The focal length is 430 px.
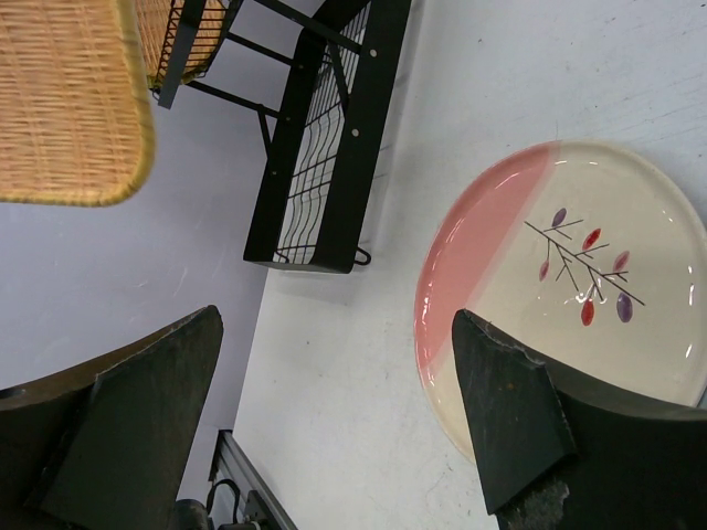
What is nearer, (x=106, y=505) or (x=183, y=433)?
(x=106, y=505)

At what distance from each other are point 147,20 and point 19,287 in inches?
18.30

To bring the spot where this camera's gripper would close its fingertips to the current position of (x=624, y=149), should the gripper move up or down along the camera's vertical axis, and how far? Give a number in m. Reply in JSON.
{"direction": "up", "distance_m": 0.081}

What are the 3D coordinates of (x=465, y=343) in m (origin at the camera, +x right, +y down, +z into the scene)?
(0.035, 0.022, 0.134)

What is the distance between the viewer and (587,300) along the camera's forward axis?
23.5 centimetres

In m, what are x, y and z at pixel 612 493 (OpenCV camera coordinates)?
(0.037, 0.032, 0.061)

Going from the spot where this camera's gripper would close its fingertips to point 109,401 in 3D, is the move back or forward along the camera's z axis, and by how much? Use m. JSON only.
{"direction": "back", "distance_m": 0.067}

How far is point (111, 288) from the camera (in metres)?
0.752

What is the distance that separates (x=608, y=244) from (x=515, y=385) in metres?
0.175

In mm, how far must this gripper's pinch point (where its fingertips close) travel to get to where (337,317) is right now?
389

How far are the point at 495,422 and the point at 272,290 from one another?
70.1cm

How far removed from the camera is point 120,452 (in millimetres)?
86

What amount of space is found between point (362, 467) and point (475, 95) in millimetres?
367

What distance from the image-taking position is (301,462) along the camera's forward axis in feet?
1.753

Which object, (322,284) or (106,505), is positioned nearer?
(106,505)

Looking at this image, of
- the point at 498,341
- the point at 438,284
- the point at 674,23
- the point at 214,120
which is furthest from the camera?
the point at 214,120

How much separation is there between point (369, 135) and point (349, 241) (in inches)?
4.73

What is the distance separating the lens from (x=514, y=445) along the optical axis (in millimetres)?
93

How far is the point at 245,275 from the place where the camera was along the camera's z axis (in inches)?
33.72

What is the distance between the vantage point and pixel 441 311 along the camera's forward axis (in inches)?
13.33

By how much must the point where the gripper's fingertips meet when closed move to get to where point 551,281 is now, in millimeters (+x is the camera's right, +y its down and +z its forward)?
(124, -11, 108)

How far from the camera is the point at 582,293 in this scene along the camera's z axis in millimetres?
238

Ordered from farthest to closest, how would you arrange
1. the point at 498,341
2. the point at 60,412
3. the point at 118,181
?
1. the point at 118,181
2. the point at 498,341
3. the point at 60,412

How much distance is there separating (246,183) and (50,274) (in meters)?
0.372

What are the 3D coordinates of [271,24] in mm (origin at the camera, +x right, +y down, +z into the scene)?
(-149, -445, 773)

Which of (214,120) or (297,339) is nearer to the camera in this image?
(297,339)

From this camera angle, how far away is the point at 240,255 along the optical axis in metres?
0.851
